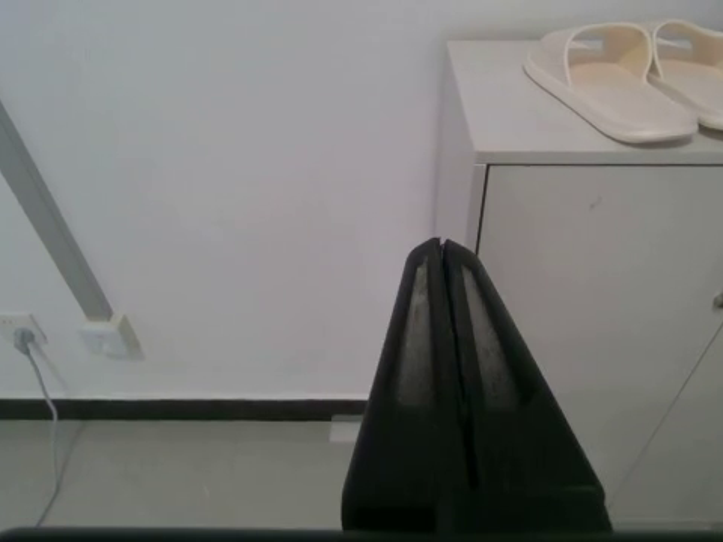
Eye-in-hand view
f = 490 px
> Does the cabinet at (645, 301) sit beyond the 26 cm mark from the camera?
yes
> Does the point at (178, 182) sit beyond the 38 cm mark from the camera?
yes
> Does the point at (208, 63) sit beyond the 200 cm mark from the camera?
no
